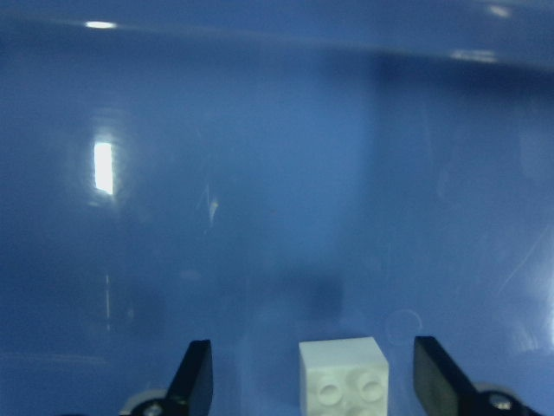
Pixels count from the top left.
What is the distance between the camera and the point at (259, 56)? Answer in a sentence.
It's 14.5 cm away.

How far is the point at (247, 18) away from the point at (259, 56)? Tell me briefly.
Close to 1.3 cm.

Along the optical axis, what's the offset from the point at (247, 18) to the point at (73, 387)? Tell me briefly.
2.8 cm farther.

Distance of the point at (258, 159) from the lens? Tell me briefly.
Approximately 15.3 cm.

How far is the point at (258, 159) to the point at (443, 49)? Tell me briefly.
8.0 cm or so.

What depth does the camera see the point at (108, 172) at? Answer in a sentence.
That's 14.9 cm.

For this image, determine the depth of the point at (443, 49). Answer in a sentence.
The depth is 14.8 cm.

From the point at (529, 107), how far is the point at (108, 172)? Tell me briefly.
About 16.5 cm, straight-line.

